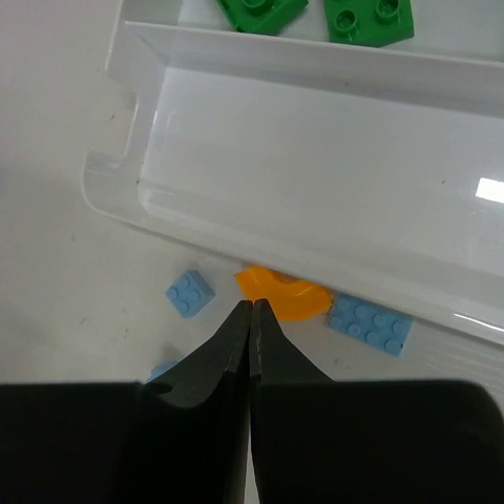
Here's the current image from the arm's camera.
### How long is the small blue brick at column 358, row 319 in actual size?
1.2 inches.

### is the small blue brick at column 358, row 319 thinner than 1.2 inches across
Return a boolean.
True

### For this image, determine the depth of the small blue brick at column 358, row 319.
6.6 inches.

